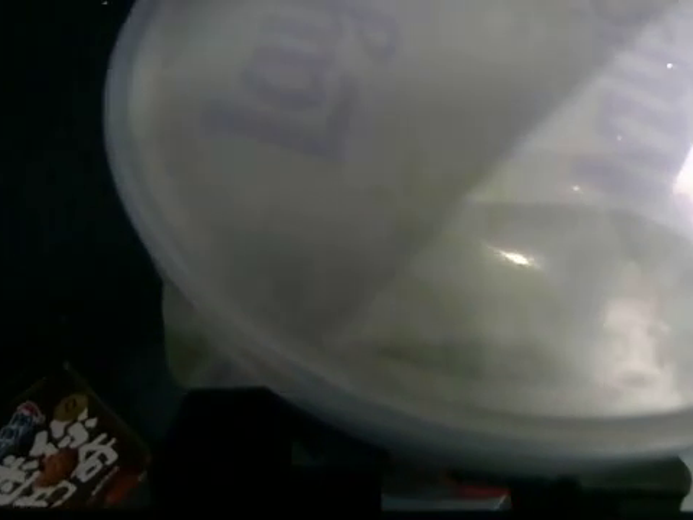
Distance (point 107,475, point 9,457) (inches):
3.1
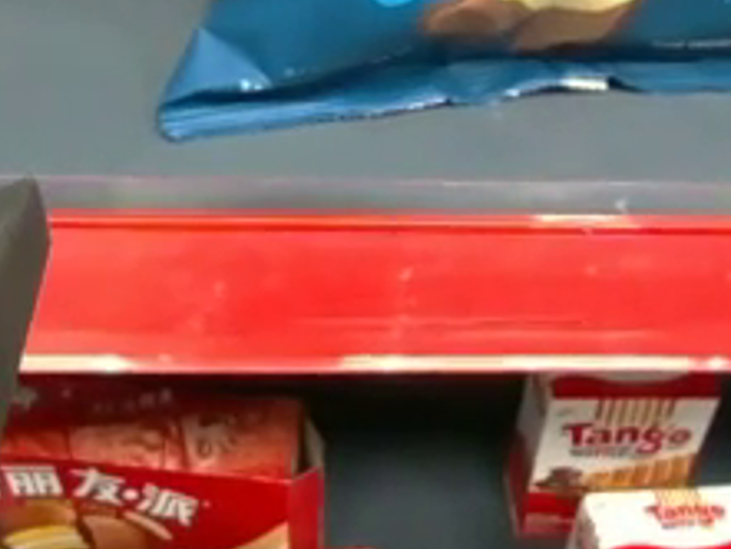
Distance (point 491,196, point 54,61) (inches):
5.3
